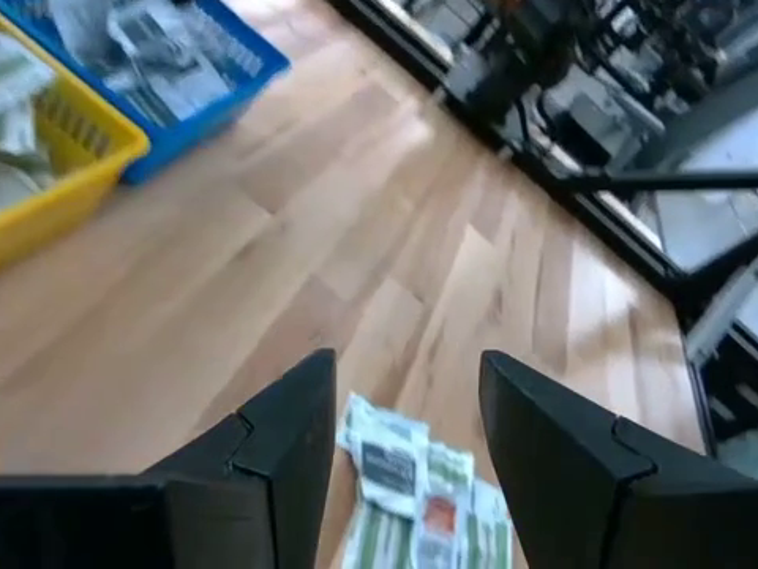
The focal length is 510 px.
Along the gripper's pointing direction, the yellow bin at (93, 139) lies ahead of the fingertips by 6.1 in.
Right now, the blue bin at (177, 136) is 8.2 in from the gripper tips.
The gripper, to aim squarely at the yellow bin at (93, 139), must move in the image up.
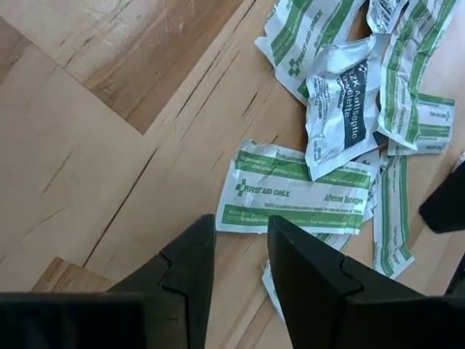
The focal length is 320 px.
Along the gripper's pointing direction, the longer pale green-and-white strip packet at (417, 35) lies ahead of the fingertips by 3.1 in.
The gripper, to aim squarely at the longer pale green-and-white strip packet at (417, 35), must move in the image up.
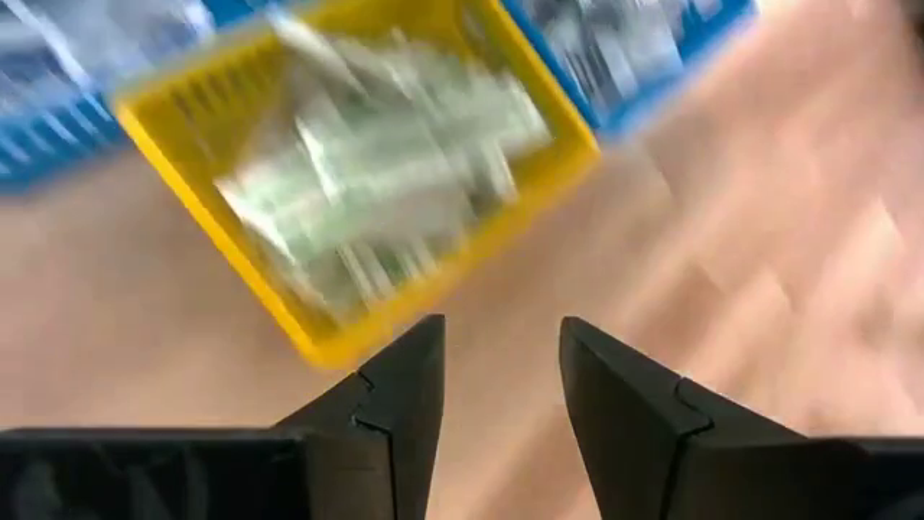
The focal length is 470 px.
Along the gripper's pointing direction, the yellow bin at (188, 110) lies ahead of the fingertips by 3.1 in.
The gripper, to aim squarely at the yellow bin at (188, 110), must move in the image up.
